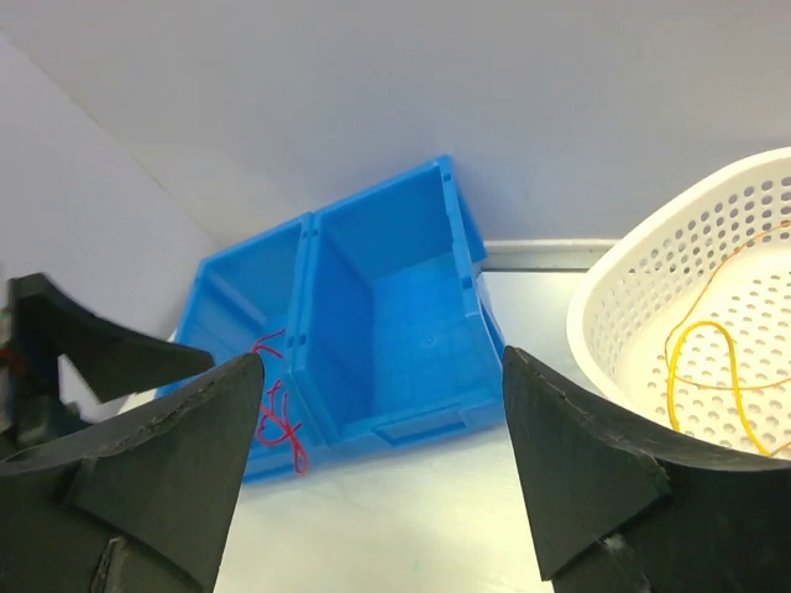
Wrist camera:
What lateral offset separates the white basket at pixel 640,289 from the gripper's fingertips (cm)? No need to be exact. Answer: Approximately 18 centimetres to the right.
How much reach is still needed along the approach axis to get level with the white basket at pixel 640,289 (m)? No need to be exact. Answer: 0.15 metres in the pointing direction.
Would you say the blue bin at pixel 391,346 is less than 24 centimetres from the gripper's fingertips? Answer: no
